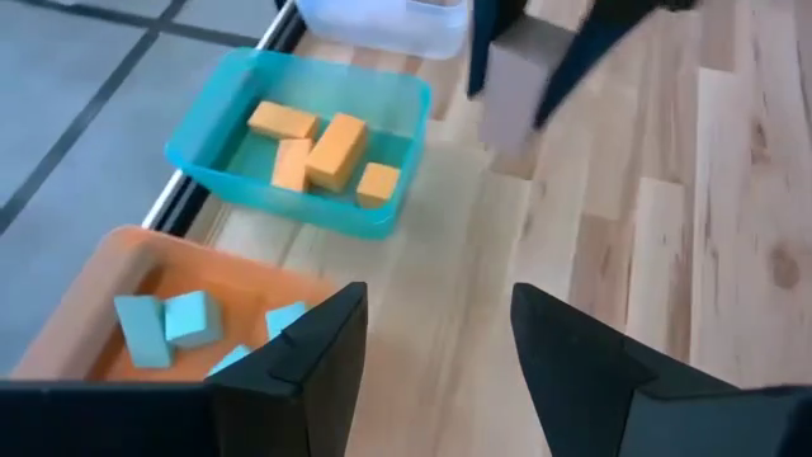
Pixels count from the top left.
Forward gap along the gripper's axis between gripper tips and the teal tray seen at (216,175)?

20.6 cm

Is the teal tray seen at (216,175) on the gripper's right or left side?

left

